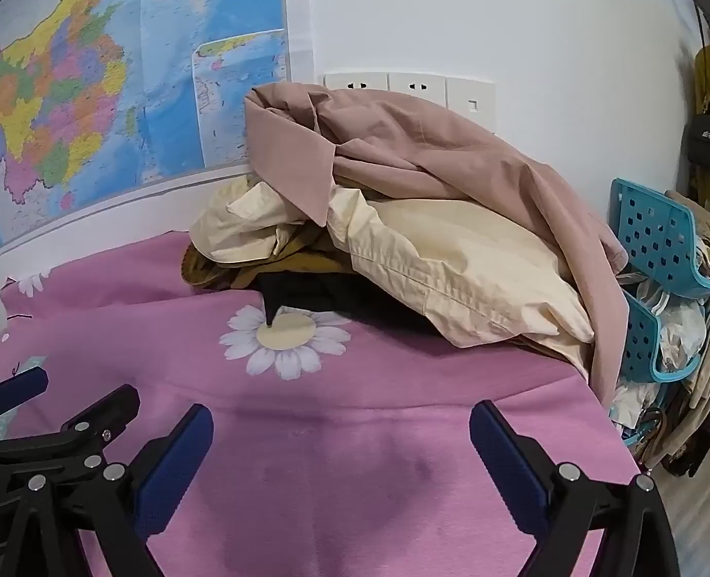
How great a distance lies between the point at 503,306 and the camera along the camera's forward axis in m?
0.242

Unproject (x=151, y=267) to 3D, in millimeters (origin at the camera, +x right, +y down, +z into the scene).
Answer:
(-327, -41, 434)

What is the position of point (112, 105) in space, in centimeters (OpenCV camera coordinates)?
(-36.9, -30.0, 32.2)

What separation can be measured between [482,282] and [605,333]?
18.7cm

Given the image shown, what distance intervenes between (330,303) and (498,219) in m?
0.208

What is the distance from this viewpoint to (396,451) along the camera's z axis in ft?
0.708

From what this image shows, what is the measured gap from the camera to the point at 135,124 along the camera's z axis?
1.145 ft

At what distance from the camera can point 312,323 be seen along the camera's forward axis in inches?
13.48

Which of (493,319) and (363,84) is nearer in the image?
(493,319)

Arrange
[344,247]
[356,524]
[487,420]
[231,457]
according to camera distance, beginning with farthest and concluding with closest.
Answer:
[344,247] > [231,457] > [356,524] > [487,420]

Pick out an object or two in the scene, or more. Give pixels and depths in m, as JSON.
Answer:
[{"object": "dusty-pink garment", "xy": [415, 141], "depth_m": 0.347}]

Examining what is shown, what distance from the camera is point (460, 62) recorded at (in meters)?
0.363

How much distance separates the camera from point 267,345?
0.316m

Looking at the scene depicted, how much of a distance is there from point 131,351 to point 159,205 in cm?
24.1

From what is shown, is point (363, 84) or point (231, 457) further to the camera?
point (363, 84)

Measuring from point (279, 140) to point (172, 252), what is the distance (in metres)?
0.257

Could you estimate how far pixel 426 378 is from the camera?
0.271 m

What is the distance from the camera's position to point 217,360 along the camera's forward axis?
11.73 inches
